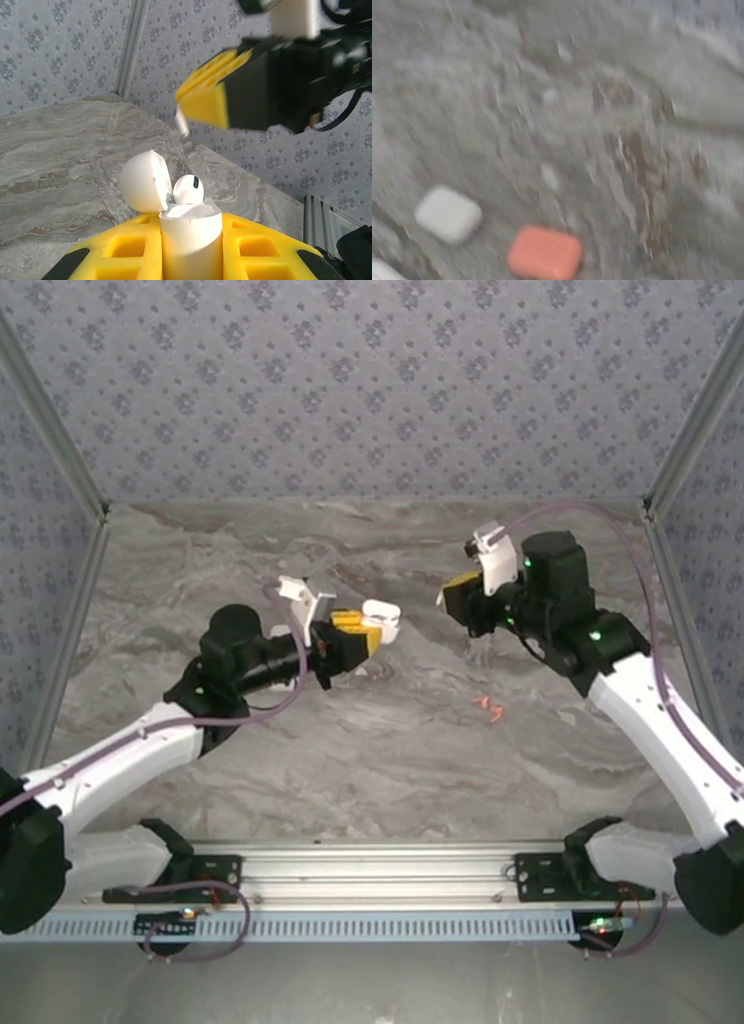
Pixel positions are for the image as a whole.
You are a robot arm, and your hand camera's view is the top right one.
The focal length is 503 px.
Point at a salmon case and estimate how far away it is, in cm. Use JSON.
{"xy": [544, 256], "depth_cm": 40.6}
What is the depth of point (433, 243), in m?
0.46
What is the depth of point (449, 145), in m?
0.52
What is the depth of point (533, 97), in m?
0.54
